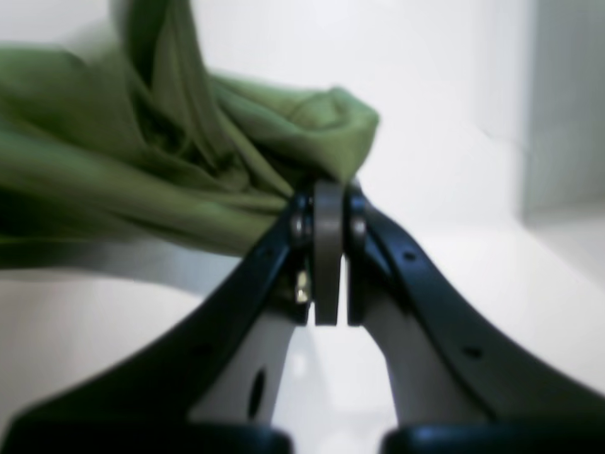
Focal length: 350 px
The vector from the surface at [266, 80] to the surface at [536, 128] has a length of 29.3 cm.
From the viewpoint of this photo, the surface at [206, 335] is 6.2 cm away.
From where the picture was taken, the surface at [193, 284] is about 32.8 cm away.
